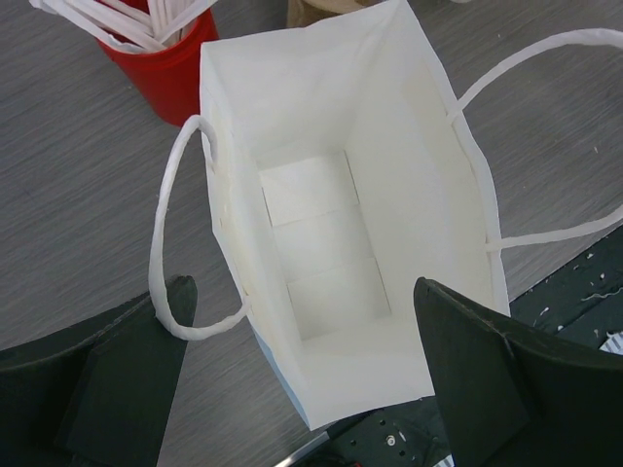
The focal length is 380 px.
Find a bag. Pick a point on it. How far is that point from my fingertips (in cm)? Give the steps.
Where the fingertips would meet: at (303, 282), depth ~ 14.9 cm
Bag: at (351, 190), depth ~ 46.7 cm
Ahead = object depth - fingertip depth = 46.7 - 14.9 = 31.8 cm
Right of the fingertips ~ 5.1 cm
Down from the fingertips ~ -7.3 cm
Distance = sqrt(ahead**2 + right**2 + down**2) = sqrt(31.8**2 + 5.1**2 + (-7.3)**2) = 33.0 cm
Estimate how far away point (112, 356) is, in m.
0.086
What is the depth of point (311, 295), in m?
0.451
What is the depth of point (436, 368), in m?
0.124
